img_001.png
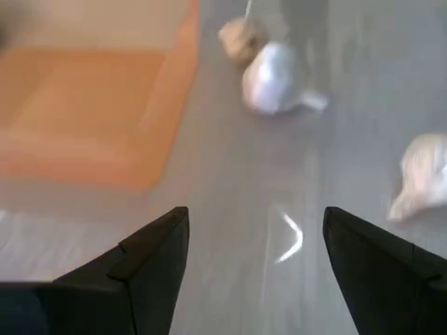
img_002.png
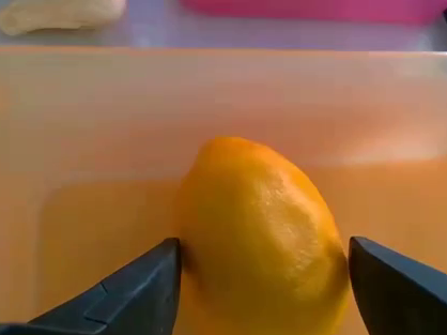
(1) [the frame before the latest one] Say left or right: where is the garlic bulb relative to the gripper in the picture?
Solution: right
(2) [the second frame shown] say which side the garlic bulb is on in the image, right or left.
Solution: left
